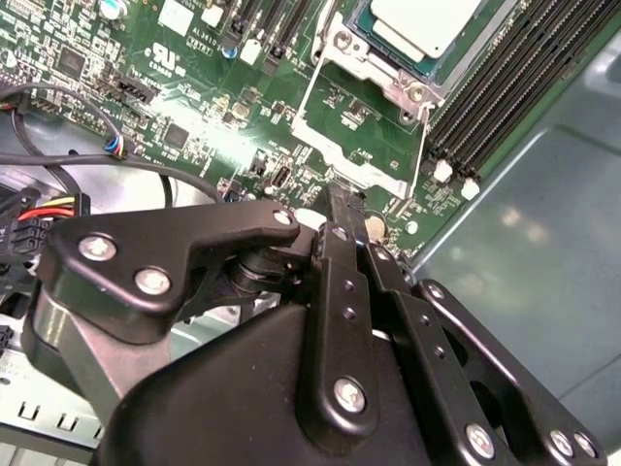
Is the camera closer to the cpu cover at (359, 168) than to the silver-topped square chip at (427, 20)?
no
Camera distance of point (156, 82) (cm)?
about 19.2 cm
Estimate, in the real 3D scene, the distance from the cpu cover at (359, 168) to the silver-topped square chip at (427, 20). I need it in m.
about 0.079 m
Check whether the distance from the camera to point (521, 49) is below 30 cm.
yes
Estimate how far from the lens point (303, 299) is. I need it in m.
about 0.104 m
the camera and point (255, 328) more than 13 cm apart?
no
